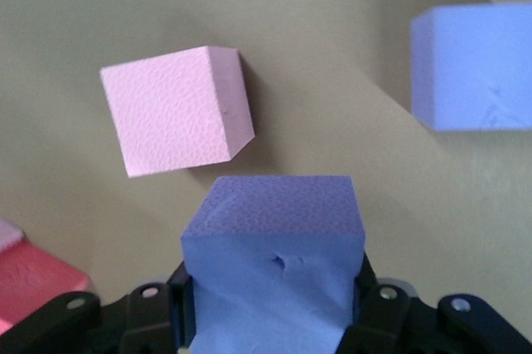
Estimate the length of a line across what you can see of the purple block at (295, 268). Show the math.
Actual size ≈ 5.6 cm
Edges: (187, 268), (359, 268)
Size in pixels = 359 - 187 = 172 px
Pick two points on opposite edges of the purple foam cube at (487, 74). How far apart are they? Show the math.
Actual size ≈ 6.0 cm
Edges: (487, 4), (487, 129)
Size in pixels = 129 - 4 = 125 px
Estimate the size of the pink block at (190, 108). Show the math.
Actual size ≈ 8.0 cm
Edges: (114, 125), (246, 97)
Size in pixels = √((246 - 114)² + (125 - 97)²) = 135 px
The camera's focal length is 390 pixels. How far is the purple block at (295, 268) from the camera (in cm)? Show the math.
Distance from the camera = focal length × actual size / size in pixels = 390 × 5.6 / 172 = 12.7 cm
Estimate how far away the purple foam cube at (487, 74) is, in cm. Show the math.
Distance from the camera = focal length × actual size / size in pixels = 390 × 6.0 / 125 = 18.7 cm
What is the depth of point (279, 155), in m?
0.267
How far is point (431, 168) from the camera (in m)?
0.260
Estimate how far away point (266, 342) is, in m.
0.129
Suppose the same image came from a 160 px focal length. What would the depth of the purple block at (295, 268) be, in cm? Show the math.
Distance from the camera = focal length × actual size / size in pixels = 160 × 5.6 / 172 = 5.2 cm
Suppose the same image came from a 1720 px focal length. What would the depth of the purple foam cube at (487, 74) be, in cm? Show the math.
Distance from the camera = focal length × actual size / size in pixels = 1720 × 6.0 / 125 = 82.6 cm
